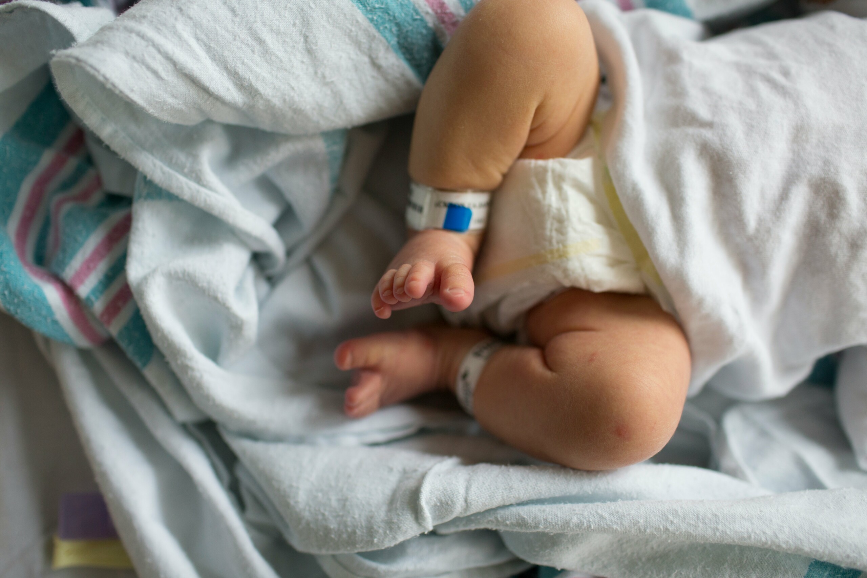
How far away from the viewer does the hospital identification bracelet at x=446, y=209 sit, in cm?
30.1

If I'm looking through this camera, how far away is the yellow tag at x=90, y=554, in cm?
33.5

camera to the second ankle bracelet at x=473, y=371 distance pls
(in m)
0.316

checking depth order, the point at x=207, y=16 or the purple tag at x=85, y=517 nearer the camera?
point at x=207, y=16

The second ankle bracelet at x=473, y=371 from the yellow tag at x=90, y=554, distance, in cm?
20.3

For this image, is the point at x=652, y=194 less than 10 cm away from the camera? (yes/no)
no

